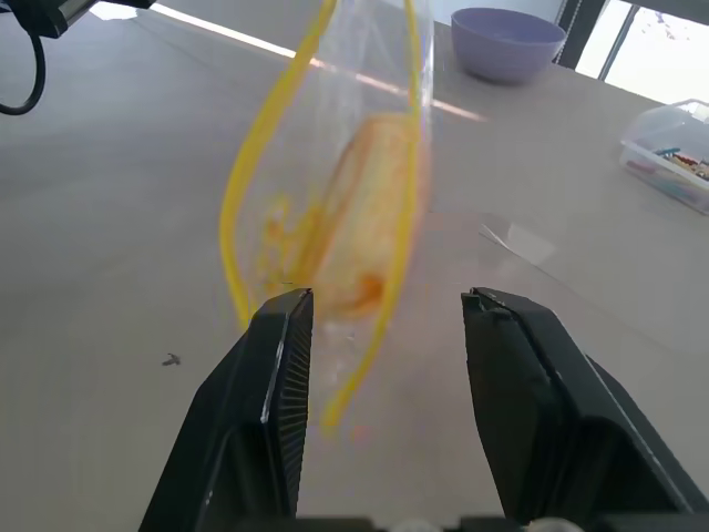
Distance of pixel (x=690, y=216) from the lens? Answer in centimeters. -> That's 35.9 cm.
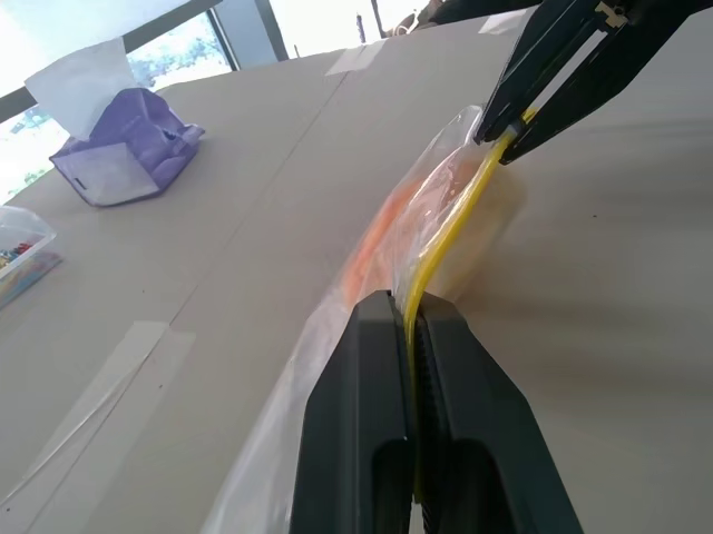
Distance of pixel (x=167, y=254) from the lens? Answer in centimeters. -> That's 34.2 cm.
